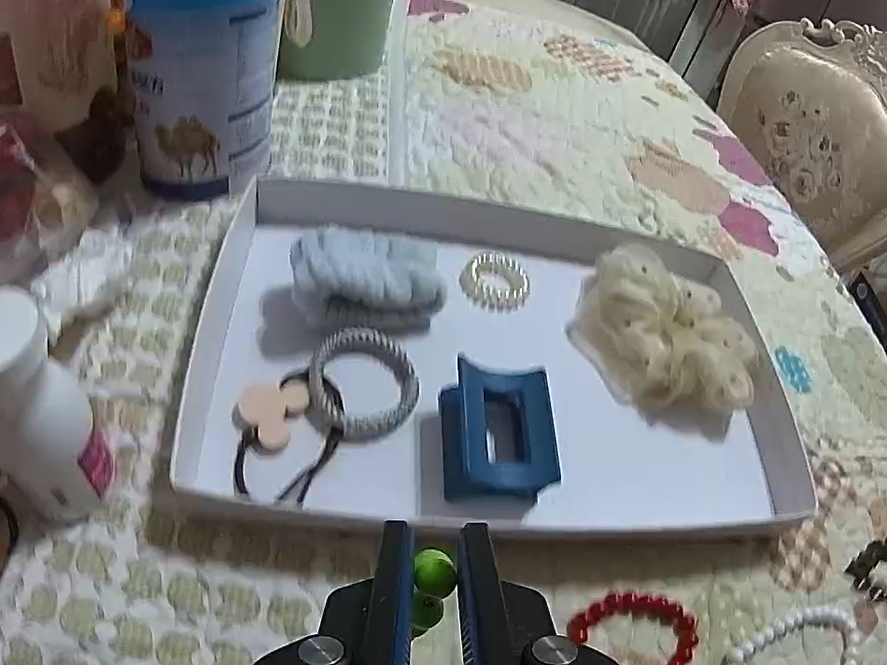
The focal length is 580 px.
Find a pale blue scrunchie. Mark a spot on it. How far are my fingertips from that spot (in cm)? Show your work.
Where the fingertips would meet: at (428, 556), depth ≈ 13.1 cm
Pale blue scrunchie: at (352, 276), depth ≈ 27.8 cm
Forward = object depth - fingertip depth = 27.8 - 13.1 = 14.7 cm
Right of the fingertips ≈ -3.8 cm
Down from the fingertips ≈ -9.9 cm
Total distance = sqrt(forward^2 + right^2 + down^2) = sqrt(14.7^2 + (-3.8)^2 + (-9.9)^2) = 18.1 cm
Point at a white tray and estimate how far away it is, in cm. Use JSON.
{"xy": [632, 474], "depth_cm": 29.8}
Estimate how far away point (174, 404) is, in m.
0.265
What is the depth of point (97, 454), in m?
0.218
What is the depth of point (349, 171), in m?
0.393
